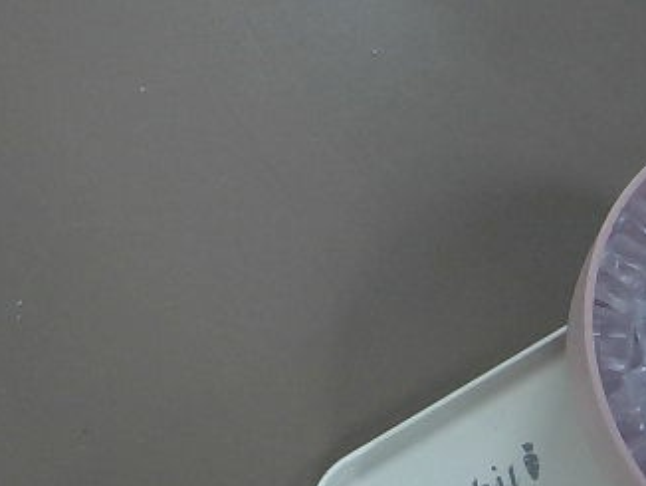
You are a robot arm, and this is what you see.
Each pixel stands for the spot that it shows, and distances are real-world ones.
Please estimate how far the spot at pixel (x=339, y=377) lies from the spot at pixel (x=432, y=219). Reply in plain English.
About 9.5 cm apart.
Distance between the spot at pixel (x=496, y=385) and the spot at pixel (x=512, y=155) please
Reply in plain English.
Looks like 12.2 cm.
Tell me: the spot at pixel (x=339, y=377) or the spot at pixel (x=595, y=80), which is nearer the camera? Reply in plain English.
Going with the spot at pixel (x=339, y=377).
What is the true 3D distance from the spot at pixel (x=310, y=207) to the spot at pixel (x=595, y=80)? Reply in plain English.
Roughly 17.2 cm.
